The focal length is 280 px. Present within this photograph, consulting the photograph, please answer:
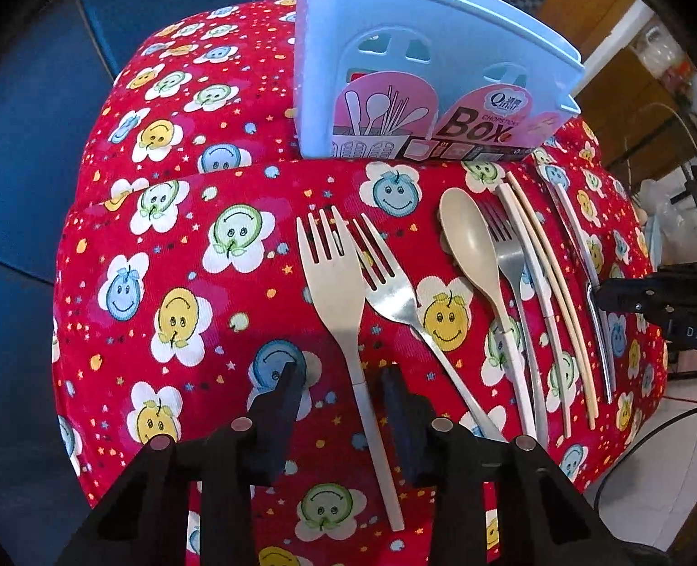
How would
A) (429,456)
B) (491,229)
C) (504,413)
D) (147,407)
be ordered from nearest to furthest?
(429,456), (147,407), (504,413), (491,229)

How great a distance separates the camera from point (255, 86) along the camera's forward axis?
164 mm

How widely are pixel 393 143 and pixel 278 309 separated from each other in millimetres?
109

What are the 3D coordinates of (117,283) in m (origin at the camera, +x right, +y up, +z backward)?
(-0.128, 0.002, -0.117)

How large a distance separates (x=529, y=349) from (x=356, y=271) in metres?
0.111

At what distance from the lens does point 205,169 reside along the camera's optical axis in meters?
0.152

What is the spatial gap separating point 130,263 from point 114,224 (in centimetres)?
3.4

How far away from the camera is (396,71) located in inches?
3.68

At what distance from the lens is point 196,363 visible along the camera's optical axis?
11.5cm

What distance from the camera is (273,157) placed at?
0.536ft

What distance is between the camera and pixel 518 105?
4.35 inches

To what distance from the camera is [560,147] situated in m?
0.213

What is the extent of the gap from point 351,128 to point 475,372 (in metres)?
0.141

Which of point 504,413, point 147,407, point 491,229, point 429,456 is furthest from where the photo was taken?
point 491,229

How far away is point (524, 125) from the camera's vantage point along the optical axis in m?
0.130

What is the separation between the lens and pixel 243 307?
123 mm

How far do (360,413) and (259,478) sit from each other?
0.203 ft

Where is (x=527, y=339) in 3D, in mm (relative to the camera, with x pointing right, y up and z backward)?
(105, -31, -137)

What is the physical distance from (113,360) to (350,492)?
141mm

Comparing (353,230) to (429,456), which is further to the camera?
(353,230)

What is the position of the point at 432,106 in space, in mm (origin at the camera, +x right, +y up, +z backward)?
(41, 87, -113)

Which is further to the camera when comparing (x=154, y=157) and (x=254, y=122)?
(x=254, y=122)
